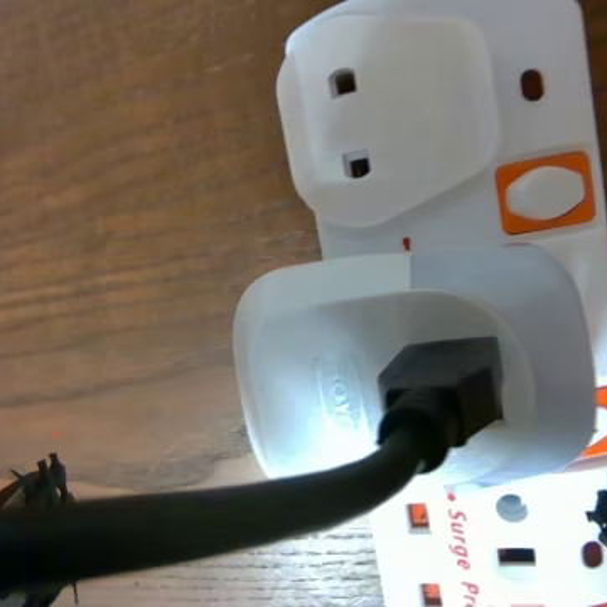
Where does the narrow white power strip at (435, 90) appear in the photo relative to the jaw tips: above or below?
above
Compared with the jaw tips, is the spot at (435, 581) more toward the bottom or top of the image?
bottom
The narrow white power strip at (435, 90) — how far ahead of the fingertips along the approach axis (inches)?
~2.2 in
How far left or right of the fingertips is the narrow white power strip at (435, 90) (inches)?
1.0 in right
